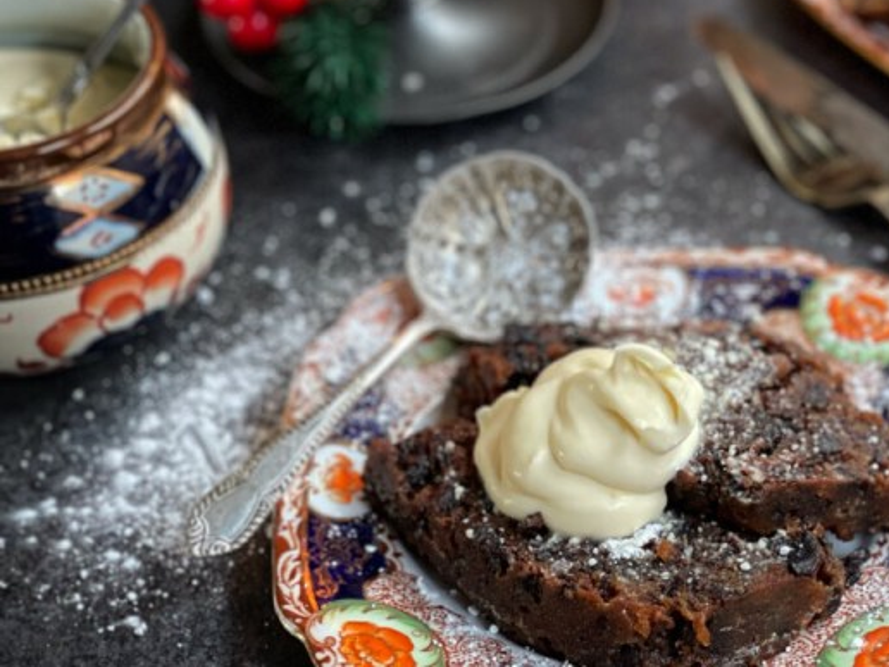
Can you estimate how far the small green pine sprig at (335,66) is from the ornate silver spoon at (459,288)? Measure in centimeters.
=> 9.4
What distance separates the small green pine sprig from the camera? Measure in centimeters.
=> 83.5
